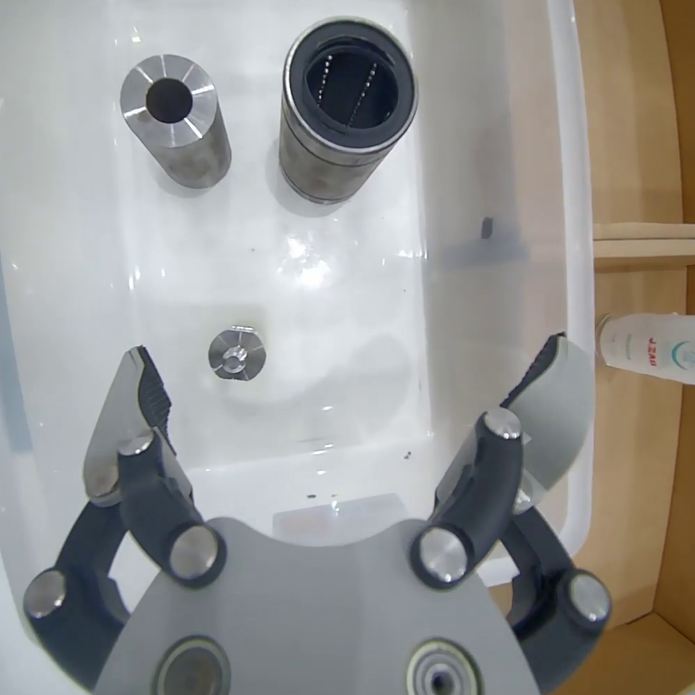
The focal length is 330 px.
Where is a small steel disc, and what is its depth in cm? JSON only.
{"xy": [236, 353], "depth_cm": 14.0}
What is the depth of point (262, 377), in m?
0.194
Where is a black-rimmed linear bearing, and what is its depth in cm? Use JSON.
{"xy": [345, 110], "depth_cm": 15.3}
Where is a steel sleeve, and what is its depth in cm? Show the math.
Location: (174, 121)
Opposite edges: (146, 148), (216, 91)
Size in the image = √((216 − 146)² + (148 − 91)²) = 90 px
Real size ≈ 3.6 cm
Depth = focal length × real size ÷ size in the image = 330 × 3.6 ÷ 90 = 13.2 cm
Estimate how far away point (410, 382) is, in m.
0.209
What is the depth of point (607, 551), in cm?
24.6
